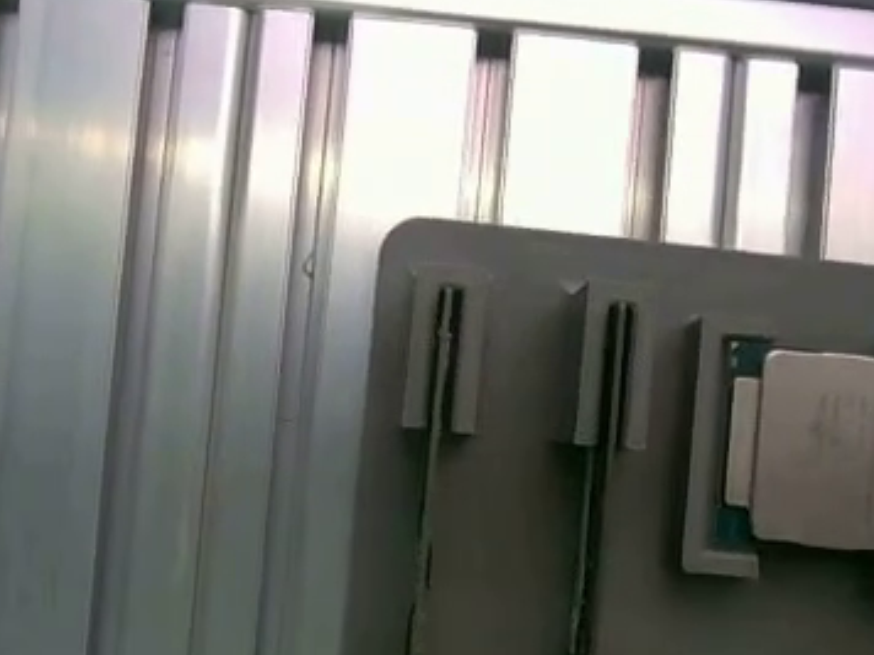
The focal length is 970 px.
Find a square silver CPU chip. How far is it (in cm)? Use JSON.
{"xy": [838, 430], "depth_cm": 21.3}
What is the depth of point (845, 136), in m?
0.236
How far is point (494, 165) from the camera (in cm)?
23.5
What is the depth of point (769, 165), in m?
0.236
